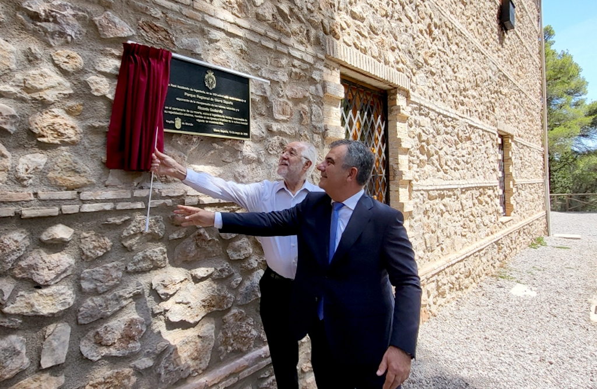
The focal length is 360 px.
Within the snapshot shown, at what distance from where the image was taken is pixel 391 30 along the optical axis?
14.2 ft

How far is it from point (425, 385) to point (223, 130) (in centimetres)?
295

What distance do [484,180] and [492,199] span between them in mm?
669

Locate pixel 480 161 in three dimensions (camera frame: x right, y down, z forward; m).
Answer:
(3.54, -0.64, 7.02)

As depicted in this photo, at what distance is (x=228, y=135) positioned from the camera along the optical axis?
8.01ft

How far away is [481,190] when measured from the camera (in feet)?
23.1

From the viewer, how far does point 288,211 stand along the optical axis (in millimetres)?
2014

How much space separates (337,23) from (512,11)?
7022 millimetres

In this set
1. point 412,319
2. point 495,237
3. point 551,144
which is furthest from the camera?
point 551,144

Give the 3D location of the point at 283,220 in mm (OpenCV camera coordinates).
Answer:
(-85, 142, 1978)

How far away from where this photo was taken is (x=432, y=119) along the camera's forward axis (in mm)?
5277

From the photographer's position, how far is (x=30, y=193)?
65.1 inches

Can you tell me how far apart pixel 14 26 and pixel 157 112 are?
698 millimetres

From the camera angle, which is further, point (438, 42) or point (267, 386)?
point (438, 42)

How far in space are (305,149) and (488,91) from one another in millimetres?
6662

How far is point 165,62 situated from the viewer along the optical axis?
6.76 ft

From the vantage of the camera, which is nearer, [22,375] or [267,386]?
[22,375]

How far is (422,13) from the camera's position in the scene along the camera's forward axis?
5.05 meters

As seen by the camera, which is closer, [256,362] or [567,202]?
[256,362]

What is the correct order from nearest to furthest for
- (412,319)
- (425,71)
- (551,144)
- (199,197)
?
1. (412,319)
2. (199,197)
3. (425,71)
4. (551,144)

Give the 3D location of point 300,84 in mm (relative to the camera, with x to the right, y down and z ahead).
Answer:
(17, -931, 3053)

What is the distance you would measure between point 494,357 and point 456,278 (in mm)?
2016

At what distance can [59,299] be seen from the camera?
5.58ft
